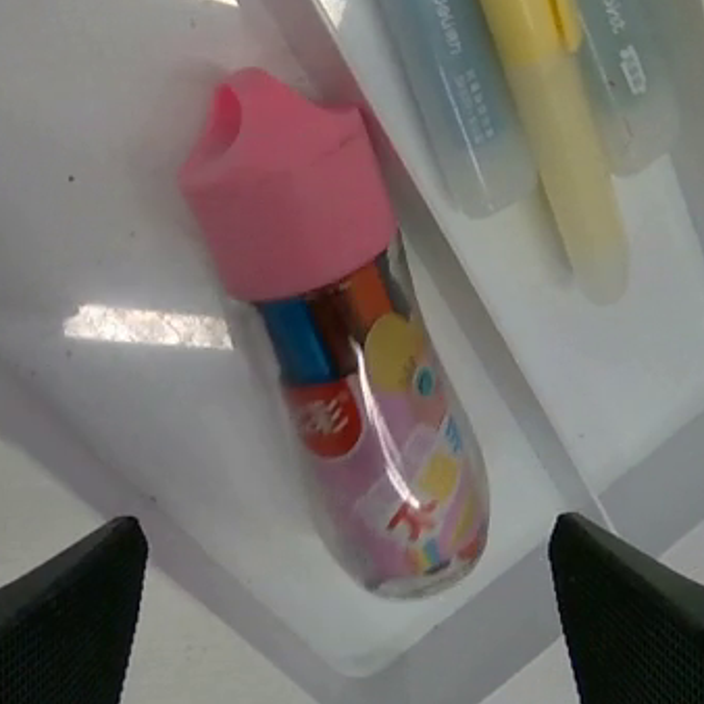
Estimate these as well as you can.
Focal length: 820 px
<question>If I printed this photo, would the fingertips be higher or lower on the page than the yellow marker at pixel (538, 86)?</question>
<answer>lower</answer>
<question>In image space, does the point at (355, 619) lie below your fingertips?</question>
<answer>yes</answer>
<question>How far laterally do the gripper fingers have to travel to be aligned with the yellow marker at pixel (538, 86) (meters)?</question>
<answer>0.044 meters right</answer>
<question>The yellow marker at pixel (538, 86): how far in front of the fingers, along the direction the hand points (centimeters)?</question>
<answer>about 9.9 centimeters</answer>
